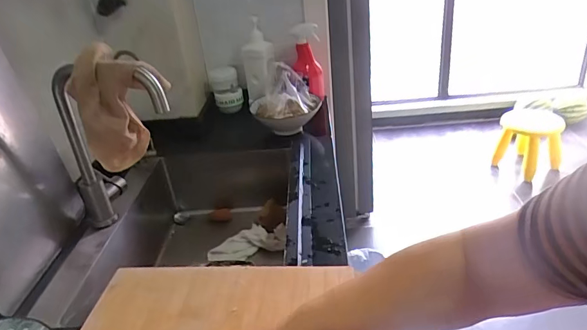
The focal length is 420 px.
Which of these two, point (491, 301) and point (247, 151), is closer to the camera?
point (491, 301)

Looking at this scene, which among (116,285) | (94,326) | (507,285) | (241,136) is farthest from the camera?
(241,136)

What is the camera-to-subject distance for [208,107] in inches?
49.09

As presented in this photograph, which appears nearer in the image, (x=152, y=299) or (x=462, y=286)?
(x=462, y=286)

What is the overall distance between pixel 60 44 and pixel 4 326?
23.67 inches

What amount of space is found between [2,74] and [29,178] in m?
0.19

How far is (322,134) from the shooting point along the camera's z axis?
118.1 cm

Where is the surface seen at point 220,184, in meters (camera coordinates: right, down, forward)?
(-0.214, 0.056, 1.237)

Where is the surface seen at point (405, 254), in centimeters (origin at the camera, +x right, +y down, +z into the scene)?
(10.5, 8.5, 39.8)

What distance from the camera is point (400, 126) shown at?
2.53 m

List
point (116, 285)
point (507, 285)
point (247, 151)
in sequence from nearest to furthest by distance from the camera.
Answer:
point (507, 285) < point (116, 285) < point (247, 151)

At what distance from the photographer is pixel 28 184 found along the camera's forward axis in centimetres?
77.8

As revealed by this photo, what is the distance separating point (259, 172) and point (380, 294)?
82.7cm

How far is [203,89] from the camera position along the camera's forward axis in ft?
4.03

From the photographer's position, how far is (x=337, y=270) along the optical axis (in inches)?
26.59

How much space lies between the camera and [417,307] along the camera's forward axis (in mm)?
383

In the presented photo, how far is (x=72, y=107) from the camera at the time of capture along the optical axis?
0.72m

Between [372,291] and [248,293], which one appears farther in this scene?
[248,293]

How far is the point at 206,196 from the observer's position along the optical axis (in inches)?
50.49

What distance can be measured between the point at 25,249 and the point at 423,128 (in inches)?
87.85

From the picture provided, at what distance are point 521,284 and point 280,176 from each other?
0.89 metres

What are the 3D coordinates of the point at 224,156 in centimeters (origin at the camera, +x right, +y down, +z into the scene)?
(-18.1, -2.3, 110.7)

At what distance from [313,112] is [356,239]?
3.220 ft
